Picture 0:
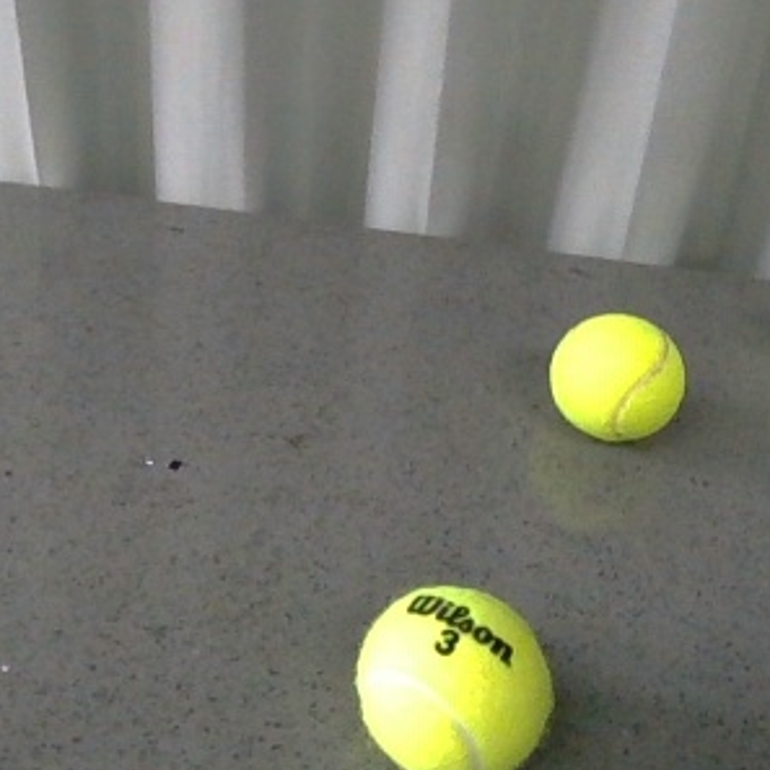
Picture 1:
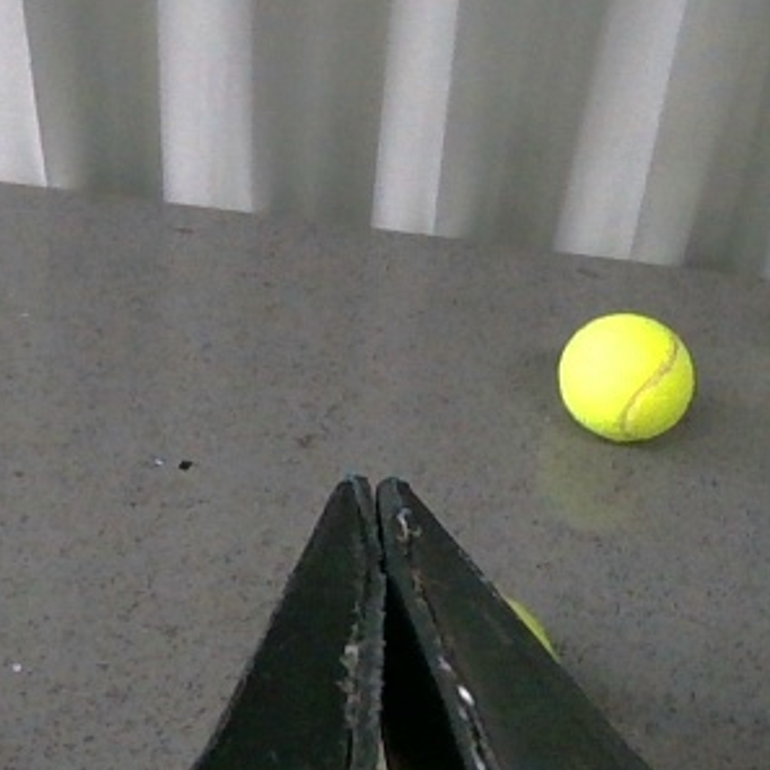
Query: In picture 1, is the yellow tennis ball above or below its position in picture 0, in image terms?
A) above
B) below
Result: A)
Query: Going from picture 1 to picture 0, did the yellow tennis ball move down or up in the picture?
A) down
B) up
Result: A)
